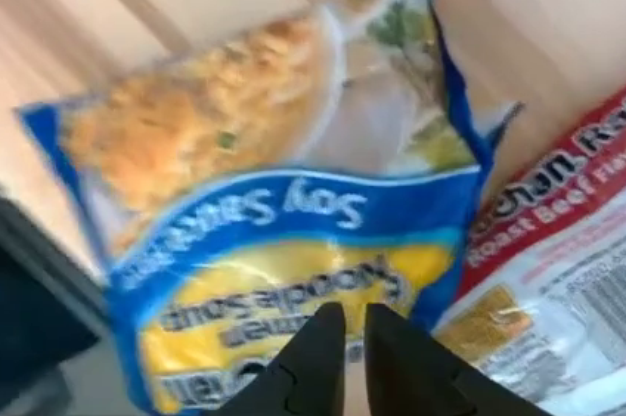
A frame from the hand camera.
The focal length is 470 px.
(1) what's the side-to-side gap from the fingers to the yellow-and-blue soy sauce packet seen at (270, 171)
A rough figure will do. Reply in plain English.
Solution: Measured sideways from the fingers, the position of the yellow-and-blue soy sauce packet seen at (270, 171) is 2 cm to the left.
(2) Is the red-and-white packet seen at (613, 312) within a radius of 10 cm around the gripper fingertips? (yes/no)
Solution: Yes.
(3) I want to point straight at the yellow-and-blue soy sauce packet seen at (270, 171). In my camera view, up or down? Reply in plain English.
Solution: For the fingers to point right at the yellow-and-blue soy sauce packet seen at (270, 171), the wrist-cam view says move up.
